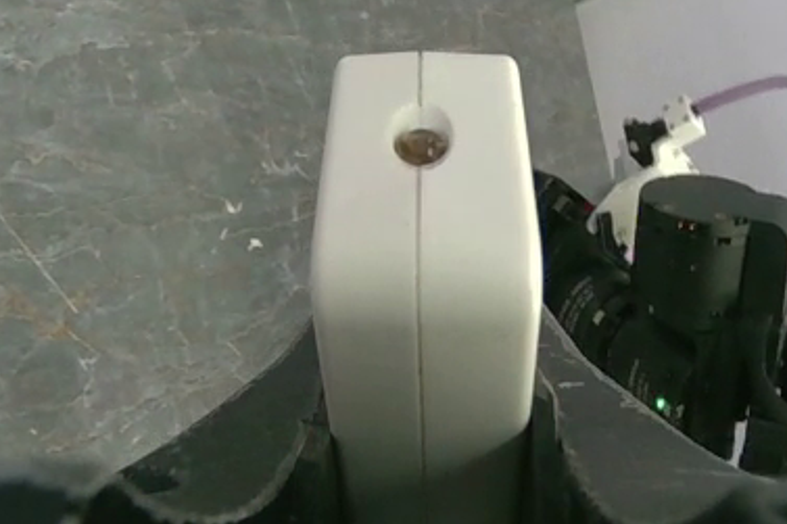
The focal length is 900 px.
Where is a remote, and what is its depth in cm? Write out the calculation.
Pixel: (422, 276)
Opposite edges: (322, 371), (535, 371)
Apparent span = 535 − 322 = 213 px
Actual span ≈ 2.0 cm
Distance = focal length × actual span / apparent span = 900 × 2.0 / 213 = 8.5 cm
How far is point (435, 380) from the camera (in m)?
0.083
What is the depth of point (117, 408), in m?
0.419
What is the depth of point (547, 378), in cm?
10.1
